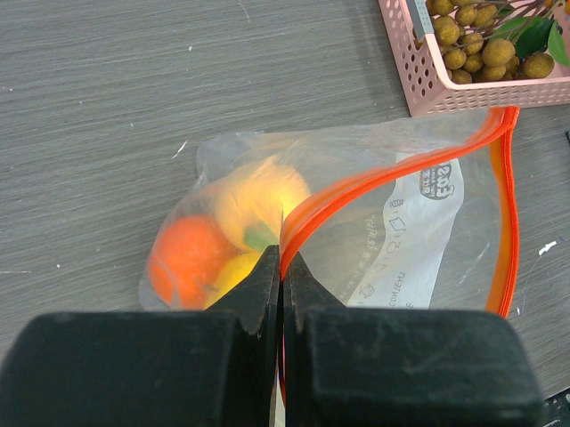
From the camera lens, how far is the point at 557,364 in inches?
15.45

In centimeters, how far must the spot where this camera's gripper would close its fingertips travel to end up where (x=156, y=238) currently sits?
21.3

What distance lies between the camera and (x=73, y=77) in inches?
14.16

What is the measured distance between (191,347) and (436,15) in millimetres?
454

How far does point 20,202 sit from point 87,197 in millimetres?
59

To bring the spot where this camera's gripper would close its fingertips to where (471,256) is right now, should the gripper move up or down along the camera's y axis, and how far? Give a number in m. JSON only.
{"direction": "down", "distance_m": 0.032}

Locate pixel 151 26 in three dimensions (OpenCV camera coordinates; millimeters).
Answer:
(-150, -212, 388)

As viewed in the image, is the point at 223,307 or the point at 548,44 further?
the point at 548,44

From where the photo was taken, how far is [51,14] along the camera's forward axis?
370 millimetres

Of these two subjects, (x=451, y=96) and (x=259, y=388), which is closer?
(x=259, y=388)

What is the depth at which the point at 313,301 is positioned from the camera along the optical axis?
89 mm

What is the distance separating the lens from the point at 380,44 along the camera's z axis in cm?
44.2

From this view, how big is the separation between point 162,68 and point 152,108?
50 mm

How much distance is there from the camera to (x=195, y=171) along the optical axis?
0.363m

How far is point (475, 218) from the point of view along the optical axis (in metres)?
0.413

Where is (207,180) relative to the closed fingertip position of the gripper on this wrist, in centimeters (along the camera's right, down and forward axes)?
(-7.7, -5.3, 21.1)

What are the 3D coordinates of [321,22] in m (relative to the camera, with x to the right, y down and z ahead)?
(0.046, -0.240, 0.432)

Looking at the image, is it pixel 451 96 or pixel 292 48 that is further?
pixel 292 48

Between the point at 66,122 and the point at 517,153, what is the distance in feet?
1.741

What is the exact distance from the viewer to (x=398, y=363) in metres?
0.032

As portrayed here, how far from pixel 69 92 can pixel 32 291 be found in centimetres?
20.0

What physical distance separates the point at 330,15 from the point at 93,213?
0.363m

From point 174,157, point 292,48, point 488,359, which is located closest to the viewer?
point 488,359

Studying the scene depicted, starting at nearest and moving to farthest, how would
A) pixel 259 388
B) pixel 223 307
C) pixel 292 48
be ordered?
pixel 259 388, pixel 223 307, pixel 292 48

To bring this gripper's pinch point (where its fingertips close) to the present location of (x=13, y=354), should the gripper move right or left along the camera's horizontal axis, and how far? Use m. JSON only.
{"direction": "left", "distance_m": 0.024}

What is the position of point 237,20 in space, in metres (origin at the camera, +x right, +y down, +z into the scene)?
(-0.056, -0.230, 0.410)

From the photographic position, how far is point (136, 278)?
33.0cm
